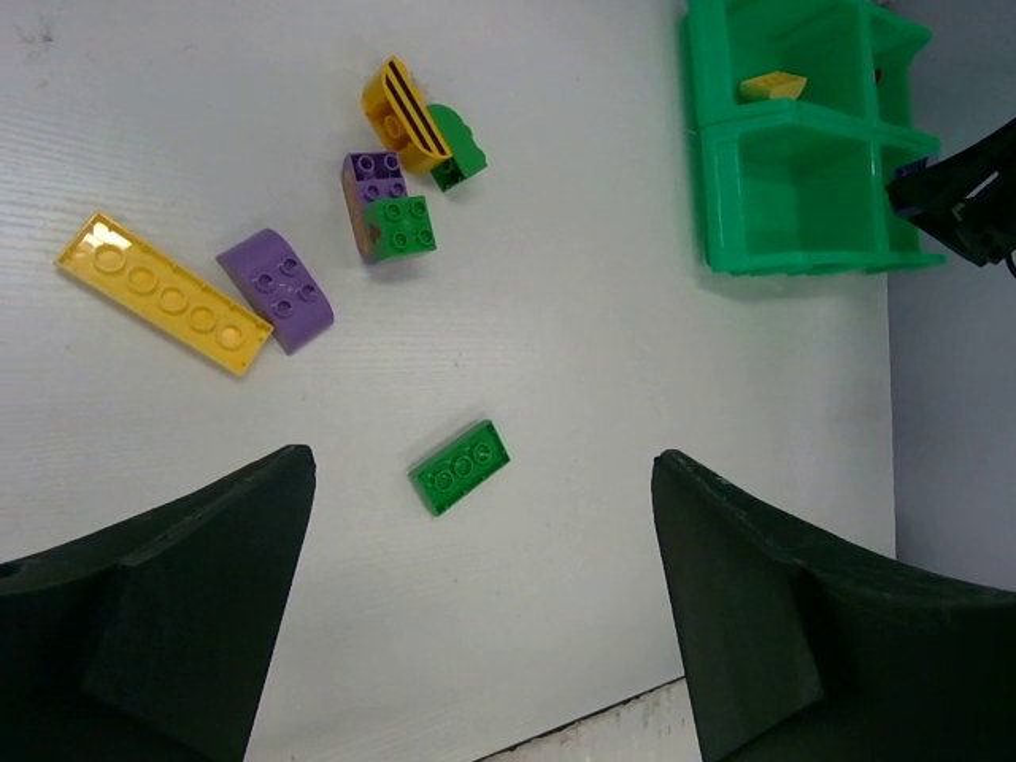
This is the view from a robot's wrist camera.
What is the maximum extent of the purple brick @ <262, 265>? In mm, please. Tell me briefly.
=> Judging from the image, the purple brick @ <262, 265> is about 59 millimetres long.
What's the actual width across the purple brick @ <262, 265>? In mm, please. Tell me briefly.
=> The purple brick @ <262, 265> has a width of 34 millimetres.
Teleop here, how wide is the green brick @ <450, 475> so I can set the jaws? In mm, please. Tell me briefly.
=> The breadth of the green brick @ <450, 475> is about 32 millimetres.
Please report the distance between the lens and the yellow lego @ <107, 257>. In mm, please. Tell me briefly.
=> In camera coordinates, the yellow lego @ <107, 257> has a depth of 288 millimetres.
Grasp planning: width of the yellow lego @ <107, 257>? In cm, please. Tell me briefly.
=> The span of the yellow lego @ <107, 257> from edge to edge is 3.0 centimetres.
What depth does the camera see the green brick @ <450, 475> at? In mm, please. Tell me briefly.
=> The green brick @ <450, 475> appears at a camera distance of 383 millimetres.
